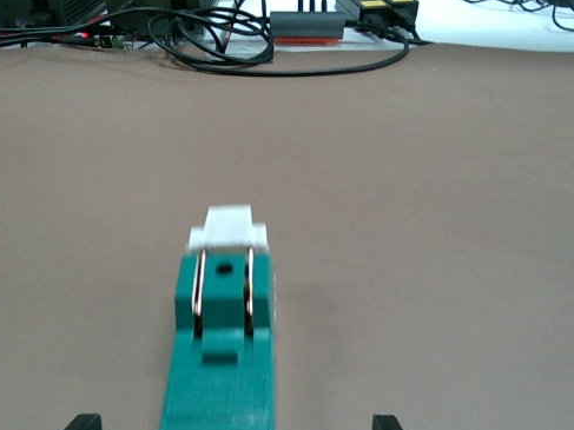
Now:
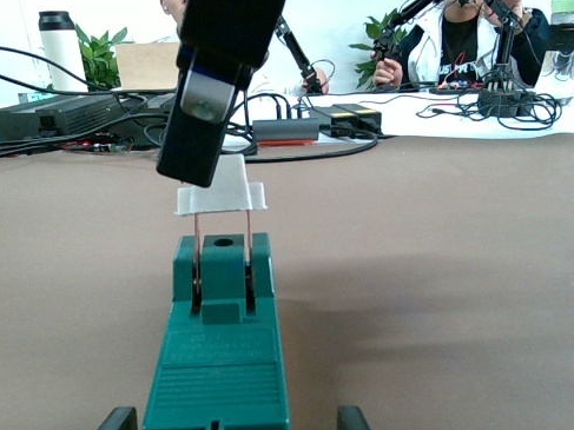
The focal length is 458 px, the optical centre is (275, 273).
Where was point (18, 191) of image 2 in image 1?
[16, 106]
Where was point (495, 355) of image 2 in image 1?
[477, 382]
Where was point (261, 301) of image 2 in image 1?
[258, 332]
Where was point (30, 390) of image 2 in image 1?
[49, 391]
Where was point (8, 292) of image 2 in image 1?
[19, 261]
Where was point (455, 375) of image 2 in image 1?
[435, 404]
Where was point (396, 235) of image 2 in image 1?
[408, 205]
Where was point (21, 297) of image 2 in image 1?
[32, 269]
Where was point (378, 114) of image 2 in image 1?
[415, 4]
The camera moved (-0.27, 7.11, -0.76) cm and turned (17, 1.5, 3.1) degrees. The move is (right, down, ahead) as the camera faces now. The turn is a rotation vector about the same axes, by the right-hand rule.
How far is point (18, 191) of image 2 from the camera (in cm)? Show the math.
In image 1: (16, 106)
Lens distortion: small
With the camera's turn undone = (16, 106) rotated by (-17, -1.5, -3.1) degrees = (10, 261)
Parallax in y = 261 - 191 = 70 px
Pixels from centre = 261 - 273 = -12 px
Depth = (focal length · move down - pixels from centre · move ahead) / parallax = (458 · 7.11 - (-12) · (-0.76)) / 70 = (3256.38 - 9.12) / 70 = 3247.26 / 70 = 46.4 cm
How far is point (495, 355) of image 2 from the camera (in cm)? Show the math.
In image 1: (477, 382)
Lens distortion: small
With the camera's turn undone = (477, 382) rotated by (-17, -1.5, -3.1) degrees = (497, 526)
Parallax in y = 526 - 355 = 171 px
Pixels from centre = 526 - 273 = 253 px
Depth = (focal length · move down - pixels from centre · move ahead) / parallax = (458 · 7.11 - 253 · (-0.76)) / 171 = (3256.38 - (-192.28)) / 171 = 3448.66 / 171 = 20.2 cm
